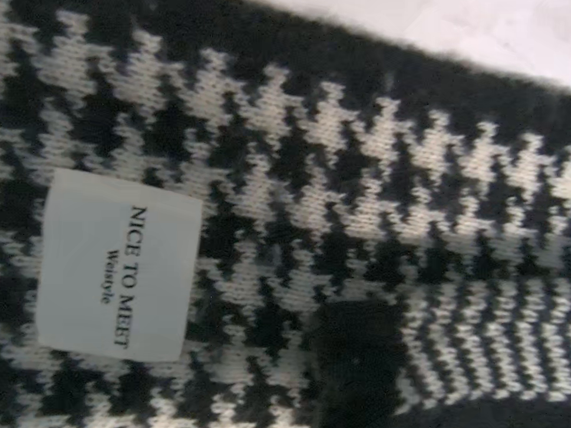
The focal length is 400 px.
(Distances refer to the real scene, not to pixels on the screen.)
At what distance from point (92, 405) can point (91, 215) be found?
53 mm

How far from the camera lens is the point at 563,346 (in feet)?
0.453

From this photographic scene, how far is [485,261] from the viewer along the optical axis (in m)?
0.136

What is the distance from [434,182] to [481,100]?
0.030 meters

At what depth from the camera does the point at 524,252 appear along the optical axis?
138 millimetres

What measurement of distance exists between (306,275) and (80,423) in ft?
0.258

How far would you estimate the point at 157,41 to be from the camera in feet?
0.373

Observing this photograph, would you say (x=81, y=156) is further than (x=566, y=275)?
No

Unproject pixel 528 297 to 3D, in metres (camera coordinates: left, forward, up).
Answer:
(-0.086, 0.137, -0.028)

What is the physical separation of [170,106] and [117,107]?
0.046 feet

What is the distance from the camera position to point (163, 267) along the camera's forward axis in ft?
0.384

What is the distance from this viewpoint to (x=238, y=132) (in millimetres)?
119

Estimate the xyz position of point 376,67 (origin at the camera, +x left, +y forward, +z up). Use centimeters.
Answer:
(-2.8, 12.5, 4.2)

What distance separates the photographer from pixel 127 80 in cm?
11.3

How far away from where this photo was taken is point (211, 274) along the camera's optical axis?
0.120m

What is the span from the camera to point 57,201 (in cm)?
11.1

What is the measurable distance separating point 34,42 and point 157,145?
0.126 feet

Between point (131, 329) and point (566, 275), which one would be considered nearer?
point (131, 329)

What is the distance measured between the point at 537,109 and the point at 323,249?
0.088 meters

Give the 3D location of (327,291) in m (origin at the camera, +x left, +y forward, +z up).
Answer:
(-0.014, 0.127, -0.024)
